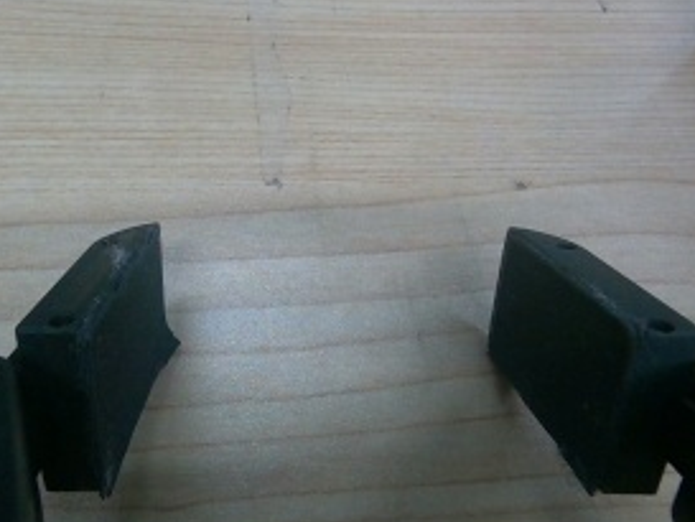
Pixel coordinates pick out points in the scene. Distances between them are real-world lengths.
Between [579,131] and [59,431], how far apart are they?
0.129m

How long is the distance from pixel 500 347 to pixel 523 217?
0.120ft

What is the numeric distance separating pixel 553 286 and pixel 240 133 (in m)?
0.080

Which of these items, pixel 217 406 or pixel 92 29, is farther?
pixel 92 29

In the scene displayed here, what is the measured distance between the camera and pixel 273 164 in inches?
4.96

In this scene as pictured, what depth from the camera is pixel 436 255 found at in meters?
0.119

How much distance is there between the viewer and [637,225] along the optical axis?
0.128m

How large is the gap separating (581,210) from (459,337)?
4.3 cm

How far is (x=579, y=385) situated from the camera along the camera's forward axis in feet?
0.249

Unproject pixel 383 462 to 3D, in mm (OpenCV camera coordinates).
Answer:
(6, 35, 99)

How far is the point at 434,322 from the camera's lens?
112 millimetres

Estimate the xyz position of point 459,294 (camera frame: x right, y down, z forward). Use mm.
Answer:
(22, 7, 116)

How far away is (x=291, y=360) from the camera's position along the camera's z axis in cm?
10.6

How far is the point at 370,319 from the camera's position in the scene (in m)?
0.111

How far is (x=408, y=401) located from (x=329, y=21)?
0.103 metres

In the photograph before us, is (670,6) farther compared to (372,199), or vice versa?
(670,6)

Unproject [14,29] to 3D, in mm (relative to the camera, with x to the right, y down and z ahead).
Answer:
(-90, -63, 138)

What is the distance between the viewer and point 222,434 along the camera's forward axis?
0.098 metres

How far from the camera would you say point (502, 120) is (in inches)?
5.45

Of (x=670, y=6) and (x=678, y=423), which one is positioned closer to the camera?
(x=678, y=423)

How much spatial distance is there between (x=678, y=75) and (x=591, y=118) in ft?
0.100

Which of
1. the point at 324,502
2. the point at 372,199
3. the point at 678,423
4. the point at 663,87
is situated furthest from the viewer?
the point at 663,87

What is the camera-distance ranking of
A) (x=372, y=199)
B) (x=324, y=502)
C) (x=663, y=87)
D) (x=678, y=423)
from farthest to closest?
(x=663, y=87) → (x=372, y=199) → (x=324, y=502) → (x=678, y=423)
